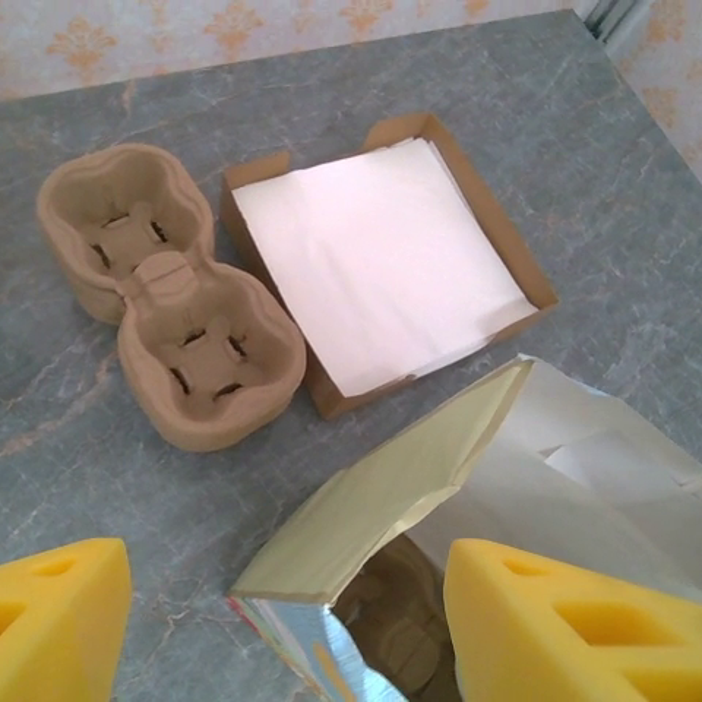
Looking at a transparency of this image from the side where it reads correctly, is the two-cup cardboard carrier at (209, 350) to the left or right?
left
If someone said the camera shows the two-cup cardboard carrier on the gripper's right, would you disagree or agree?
disagree
